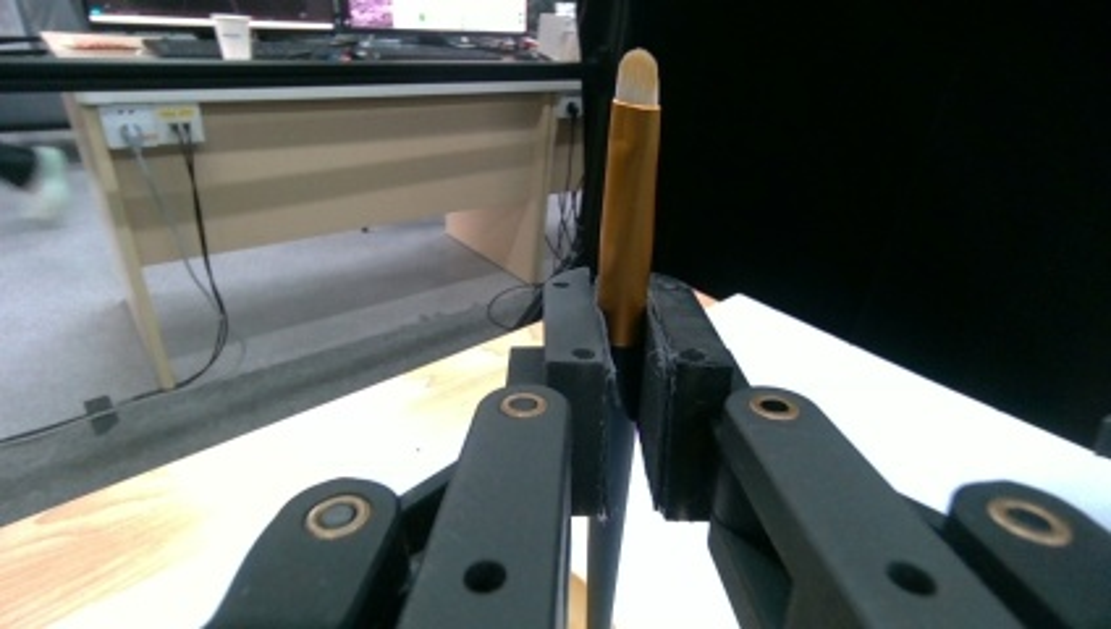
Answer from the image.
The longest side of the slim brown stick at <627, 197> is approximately 4.8 cm.
